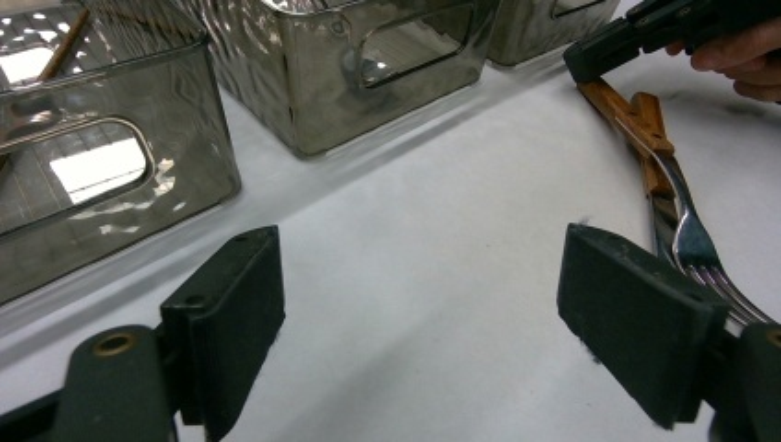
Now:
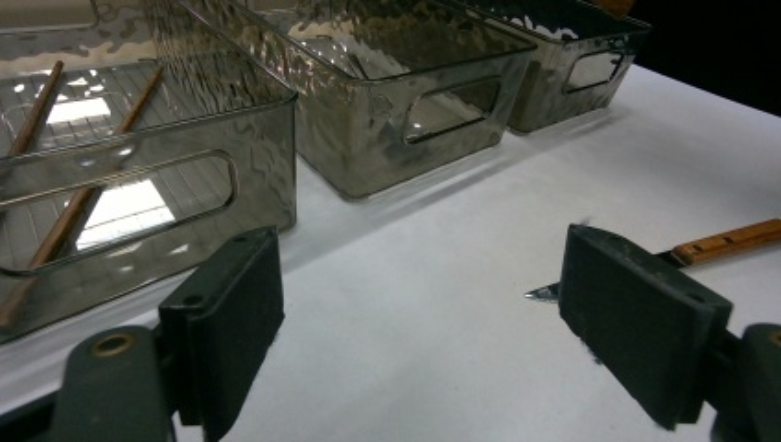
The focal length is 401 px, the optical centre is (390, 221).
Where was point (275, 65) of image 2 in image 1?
[203, 1]
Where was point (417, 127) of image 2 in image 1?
[381, 68]
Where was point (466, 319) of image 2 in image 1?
[433, 290]
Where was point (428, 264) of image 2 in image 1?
[391, 228]
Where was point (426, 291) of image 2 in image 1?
[388, 261]
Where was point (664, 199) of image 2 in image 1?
hidden
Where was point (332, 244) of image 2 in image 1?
[283, 211]
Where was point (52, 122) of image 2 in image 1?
out of view
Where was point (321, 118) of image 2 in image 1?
[260, 64]
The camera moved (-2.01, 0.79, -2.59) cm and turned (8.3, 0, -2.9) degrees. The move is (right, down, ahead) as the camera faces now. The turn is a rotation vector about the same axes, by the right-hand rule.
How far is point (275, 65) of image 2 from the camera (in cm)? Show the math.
Match in image 1: (203, 1)
Lens distortion: small
Corrected for the turn = (203, 1) rotated by (-8.3, 0, 2.9) degrees = (225, 63)
Parallax in x = 225 - 275 = -50 px
Pixels from centre = 225 - 390 = -165 px
Depth = (focal length * move right - pixels from centre * move ahead) / parallax = (401 * (-2.01) - (-165) * (-2.59)) / (-50) = (-806.01 - 427.35) / (-50) = -1233.36 / (-50) = 24.7 cm
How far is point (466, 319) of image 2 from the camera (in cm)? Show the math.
Match in image 1: (433, 290)
Lens distortion: small
Corrected for the turn = (433, 290) rotated by (-8.3, 0, 2.9) degrees = (429, 354)
Parallax in x = 429 - 466 = -37 px
Pixels from centre = 429 - 390 = 39 px
Depth = (focal length * move right - pixels from centre * move ahead) / parallax = (401 * (-2.01) - 39 * (-2.59)) / (-37) = (-806.01 - (-101.01)) / (-37) = -705 / (-37) = 19.1 cm
